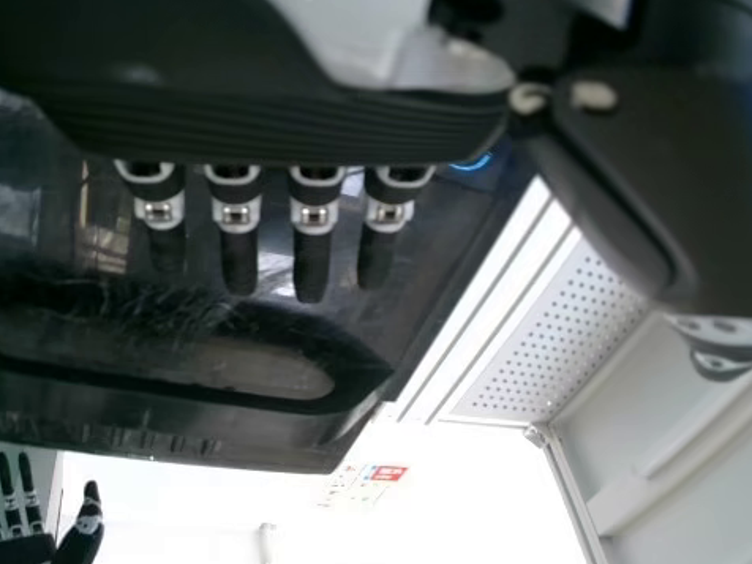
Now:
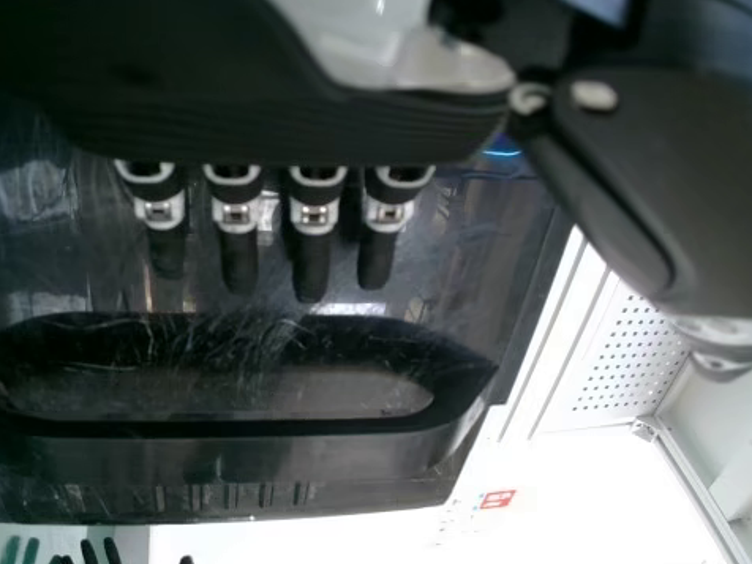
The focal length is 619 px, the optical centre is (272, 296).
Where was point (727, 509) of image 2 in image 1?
[600, 525]
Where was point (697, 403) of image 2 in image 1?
[589, 423]
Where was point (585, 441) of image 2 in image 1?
[479, 435]
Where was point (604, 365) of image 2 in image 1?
[509, 369]
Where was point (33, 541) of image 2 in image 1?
out of view
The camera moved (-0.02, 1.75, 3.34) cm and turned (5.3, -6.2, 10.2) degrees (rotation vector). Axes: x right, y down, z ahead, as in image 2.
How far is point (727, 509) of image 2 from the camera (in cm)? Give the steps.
Match in image 1: (600, 525)
Lens distortion: too large to triangulate
Depth by eye ~ 69.7 cm
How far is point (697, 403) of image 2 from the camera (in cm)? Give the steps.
Match in image 1: (589, 423)
Lens distortion: too large to triangulate
Depth by eye ~ 77.9 cm
